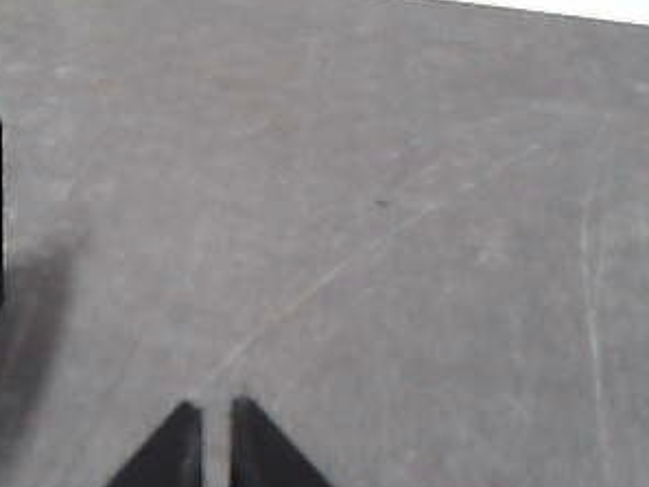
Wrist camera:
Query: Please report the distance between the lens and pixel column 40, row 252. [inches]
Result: It's about 15.4 inches away.
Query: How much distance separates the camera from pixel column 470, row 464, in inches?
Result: Somewhere near 13.4 inches.
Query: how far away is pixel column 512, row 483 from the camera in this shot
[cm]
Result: I'd estimate 33.7 centimeters.
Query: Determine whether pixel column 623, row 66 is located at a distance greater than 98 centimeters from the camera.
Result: No.
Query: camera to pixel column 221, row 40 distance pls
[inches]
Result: Looks like 23.7 inches.
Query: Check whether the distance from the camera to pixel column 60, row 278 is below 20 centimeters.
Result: No.
